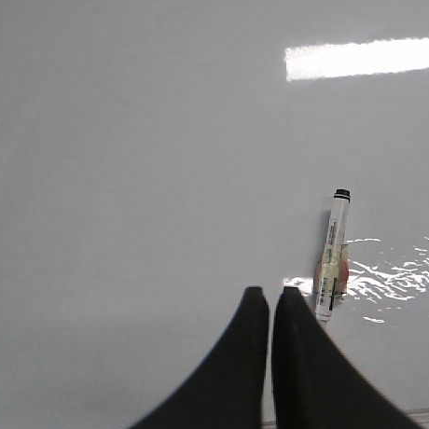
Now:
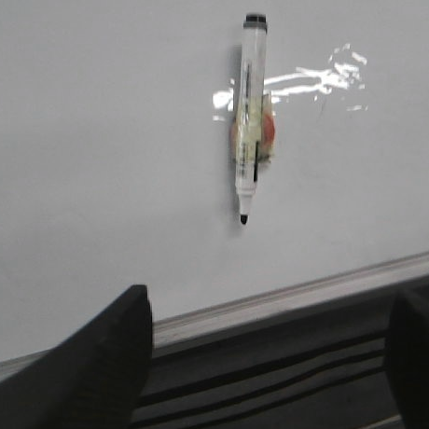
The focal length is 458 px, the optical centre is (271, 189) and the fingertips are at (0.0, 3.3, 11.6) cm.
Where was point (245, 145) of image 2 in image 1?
[326, 279]
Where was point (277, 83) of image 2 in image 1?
[356, 244]
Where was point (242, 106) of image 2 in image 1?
[327, 250]
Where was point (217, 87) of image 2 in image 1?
[309, 238]
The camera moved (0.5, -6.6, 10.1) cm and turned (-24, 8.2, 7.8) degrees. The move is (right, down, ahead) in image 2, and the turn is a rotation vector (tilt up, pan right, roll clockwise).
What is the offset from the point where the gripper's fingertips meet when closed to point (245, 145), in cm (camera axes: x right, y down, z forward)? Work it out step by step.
Match in image 1: (326, 279)
Lens distortion: small
Corrected for the turn = (326, 279) rotated by (24, -8.2, -7.8) degrees = (258, 81)
Shift in y = 81 − 145 = -64 px
Pixels from centre = 81 − 189 = -108 px
Depth = (focal length × move down − pixels from centre × move ahead) ÷ shift = (458 × (-6.6) − (-108) × 10.1) ÷ (-64) = (-3022.8 − (-1090.8)) ÷ (-64) = -1932 ÷ (-64) = 30.2 cm
Right of the camera = (x − centre x) × depth ÷ focal length = (245 − 271) × 30.2 ÷ 458 = -1.7 cm
Down from the camera = (y − centre y) × depth ÷ focal length = (145 − 189) × 30.2 ÷ 458 = -2.9 cm
From the fingertips = (right, down, depth) − fingertips = (-1.7, -2.9, 30.2) − (0.0, 3.3, 11.6) = (-1.7, -6.2, 18.6) cm
Between the fingers? no
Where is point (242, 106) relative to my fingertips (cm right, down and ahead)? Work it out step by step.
Match in image 1: (327, 250)
Lens distortion: small
Corrected for the turn = (327, 250) rotated by (24, -8.2, -7.8) degrees = (256, 51)
Shift in y = 51 − 106 = -55 px
Pixels from centre = 51 − 189 = -138 px
Depth = (focal length × move down − pixels from centre × move ahead) ÷ shift = (458 × (-6.6) − (-138) × 10.1) ÷ (-55) = (-3022.8 − (-1393.8)) ÷ (-55) = -1629 ÷ (-55) = 29.6 cm
Right of the camera = (x − centre x) × depth ÷ focal length = (242 − 271) × 29.6 ÷ 458 = -1.9 cm
Down from the camera = (y − centre y) × depth ÷ focal length = (106 − 189) × 29.6 ÷ 458 = -5.4 cm
From the fingertips = (right, down, depth) − fingertips = (-1.9, -5.4, 29.6) − (0.0, 3.3, 11.6) = (-1.9, -8.7, 18.0) cm
Between the fingers? no
